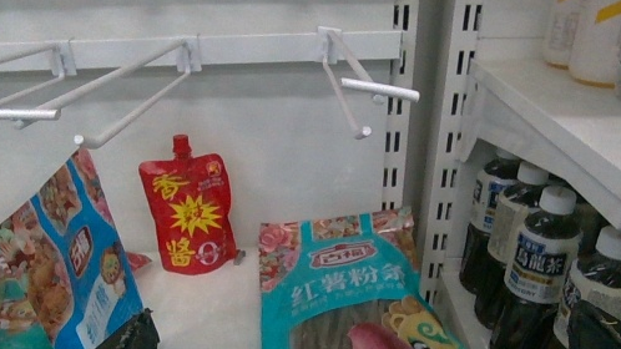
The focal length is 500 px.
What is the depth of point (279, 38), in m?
0.532
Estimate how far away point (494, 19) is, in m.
0.562
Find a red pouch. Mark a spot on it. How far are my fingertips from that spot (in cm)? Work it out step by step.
Where the fingertips would meet: at (356, 333), depth ~ 10.0 cm
Red pouch: at (187, 190), depth ~ 58.8 cm
Forward = object depth - fingertip depth = 58.8 - 10.0 = 48.8 cm
Right of the fingertips ~ -15.6 cm
Down from the fingertips ~ -5.8 cm
Total distance = sqrt(forward**2 + right**2 + down**2) = sqrt(48.8**2 + (-15.6)**2 + (-5.8)**2) = 51.6 cm
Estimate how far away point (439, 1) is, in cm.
57.8
